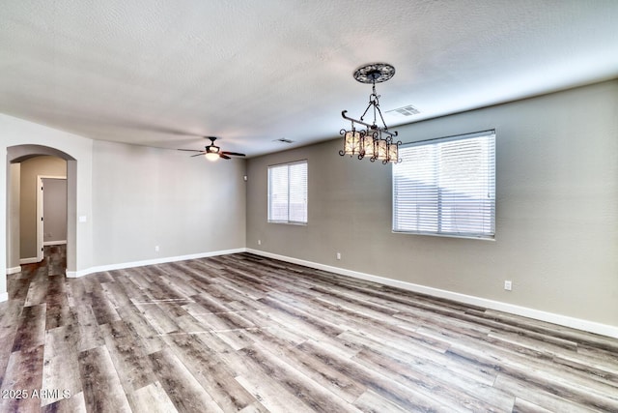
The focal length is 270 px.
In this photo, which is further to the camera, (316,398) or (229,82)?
(229,82)

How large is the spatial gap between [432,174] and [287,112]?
2466 millimetres

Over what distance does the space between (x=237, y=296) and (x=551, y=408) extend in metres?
3.74

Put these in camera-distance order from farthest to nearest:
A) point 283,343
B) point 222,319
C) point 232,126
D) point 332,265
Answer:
point 332,265
point 232,126
point 222,319
point 283,343

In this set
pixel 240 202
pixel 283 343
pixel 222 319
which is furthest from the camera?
pixel 240 202

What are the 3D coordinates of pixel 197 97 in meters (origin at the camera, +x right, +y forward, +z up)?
(-1.40, 3.41, 1.37)

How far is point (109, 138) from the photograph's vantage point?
5602 millimetres

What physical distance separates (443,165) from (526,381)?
2.86 m

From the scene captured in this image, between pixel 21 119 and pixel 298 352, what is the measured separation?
5.46 metres

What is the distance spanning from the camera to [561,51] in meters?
2.42

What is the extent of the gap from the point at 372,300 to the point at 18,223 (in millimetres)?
7396

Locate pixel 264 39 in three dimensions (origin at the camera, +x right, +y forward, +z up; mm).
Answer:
(-367, 2225, 1367)

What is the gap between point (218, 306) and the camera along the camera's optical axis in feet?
12.9

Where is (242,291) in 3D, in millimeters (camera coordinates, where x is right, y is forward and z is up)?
(-1111, 4566, -1427)

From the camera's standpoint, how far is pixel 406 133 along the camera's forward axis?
4645 millimetres

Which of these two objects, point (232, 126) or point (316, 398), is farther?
point (232, 126)

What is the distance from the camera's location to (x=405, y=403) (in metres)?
2.01

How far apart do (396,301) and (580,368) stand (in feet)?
6.53

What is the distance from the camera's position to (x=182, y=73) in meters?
2.78

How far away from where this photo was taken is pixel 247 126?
471 centimetres

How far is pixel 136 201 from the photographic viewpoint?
6.31 metres

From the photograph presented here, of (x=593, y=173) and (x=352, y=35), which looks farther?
(x=593, y=173)

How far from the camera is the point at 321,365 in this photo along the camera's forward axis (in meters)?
2.49
